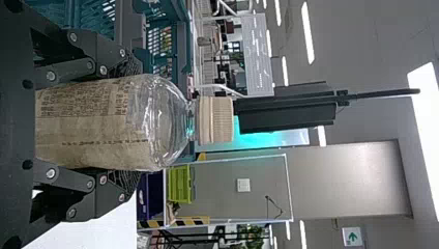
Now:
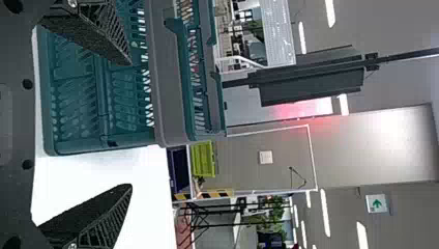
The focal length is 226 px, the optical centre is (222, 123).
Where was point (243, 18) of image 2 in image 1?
[231, 48]
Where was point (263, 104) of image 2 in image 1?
[242, 131]
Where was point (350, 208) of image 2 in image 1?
[328, 240]
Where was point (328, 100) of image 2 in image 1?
[307, 131]
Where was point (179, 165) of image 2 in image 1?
[154, 189]
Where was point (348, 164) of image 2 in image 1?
[323, 195]
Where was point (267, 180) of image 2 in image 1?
[244, 208]
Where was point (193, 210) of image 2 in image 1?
[166, 238]
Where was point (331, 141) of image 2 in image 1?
[308, 172]
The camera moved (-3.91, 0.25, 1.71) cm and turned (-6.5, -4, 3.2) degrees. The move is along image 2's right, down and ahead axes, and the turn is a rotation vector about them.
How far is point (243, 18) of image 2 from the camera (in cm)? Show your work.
In image 1: (231, 48)
Lens distortion: small
Without the rotation = (231, 48) rotated by (6.5, 4, -3.2) degrees = (242, 17)
Shift in x = 242 - 243 = -1 px, too small to triangulate
Depth by eye ~ 736.0 cm
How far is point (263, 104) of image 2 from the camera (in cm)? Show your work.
In image 1: (242, 131)
Lens distortion: small
Without the rotation = (242, 131) rotated by (6.5, 4, -3.2) degrees = (258, 104)
Shift in x = 258 - 263 = -5 px, too small to triangulate
Depth by eye ~ 167.8 cm
